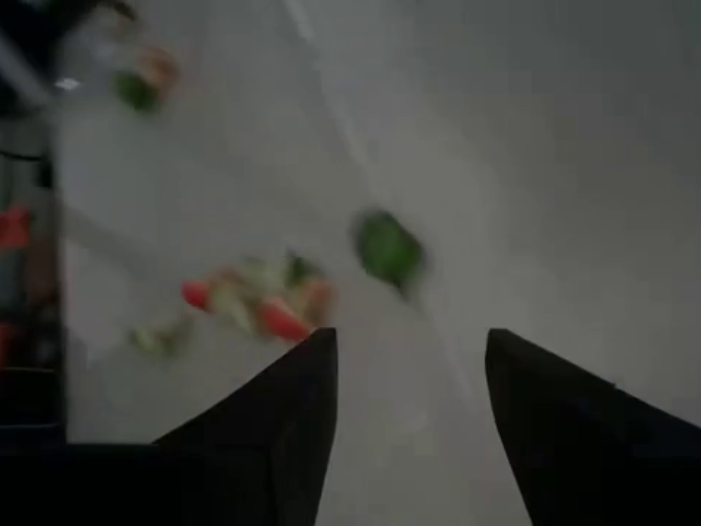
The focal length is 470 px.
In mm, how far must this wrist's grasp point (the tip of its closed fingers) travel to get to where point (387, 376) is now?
118

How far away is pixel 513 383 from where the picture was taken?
8.8cm

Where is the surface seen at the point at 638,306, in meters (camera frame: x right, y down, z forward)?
(0.108, 0.016, 0.172)

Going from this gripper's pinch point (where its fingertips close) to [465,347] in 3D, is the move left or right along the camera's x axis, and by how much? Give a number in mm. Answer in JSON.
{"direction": "right", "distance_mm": 35}

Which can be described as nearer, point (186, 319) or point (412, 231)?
point (412, 231)

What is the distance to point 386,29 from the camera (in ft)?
0.947

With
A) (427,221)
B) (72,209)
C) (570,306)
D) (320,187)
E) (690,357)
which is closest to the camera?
(690,357)

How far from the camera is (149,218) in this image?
357mm

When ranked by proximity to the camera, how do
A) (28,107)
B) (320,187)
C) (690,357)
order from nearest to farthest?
(690,357) < (320,187) < (28,107)

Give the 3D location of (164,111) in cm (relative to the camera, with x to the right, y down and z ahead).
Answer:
(-15.0, -12.2, 38.7)

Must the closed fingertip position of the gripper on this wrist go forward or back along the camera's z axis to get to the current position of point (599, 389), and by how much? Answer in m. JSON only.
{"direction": "back", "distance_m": 0.037}

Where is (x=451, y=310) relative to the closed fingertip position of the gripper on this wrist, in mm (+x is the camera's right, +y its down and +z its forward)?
(31, 2, 106)

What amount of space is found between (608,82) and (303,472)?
21.4cm

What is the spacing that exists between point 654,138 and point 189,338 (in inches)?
10.64

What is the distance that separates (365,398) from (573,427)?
16.3 cm

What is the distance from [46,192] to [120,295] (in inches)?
7.09

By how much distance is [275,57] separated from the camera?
0.335 m

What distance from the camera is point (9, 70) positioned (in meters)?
0.484

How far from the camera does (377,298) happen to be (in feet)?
0.780

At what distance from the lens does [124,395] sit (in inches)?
12.43

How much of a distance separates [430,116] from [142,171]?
0.241 m

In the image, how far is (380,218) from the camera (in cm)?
22.8

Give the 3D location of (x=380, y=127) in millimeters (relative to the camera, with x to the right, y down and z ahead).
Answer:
(17, -77, 269)

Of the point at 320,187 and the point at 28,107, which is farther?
the point at 28,107

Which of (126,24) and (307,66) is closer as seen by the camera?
(307,66)

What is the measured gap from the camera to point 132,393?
31.3 cm

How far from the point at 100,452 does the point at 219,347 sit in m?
0.258
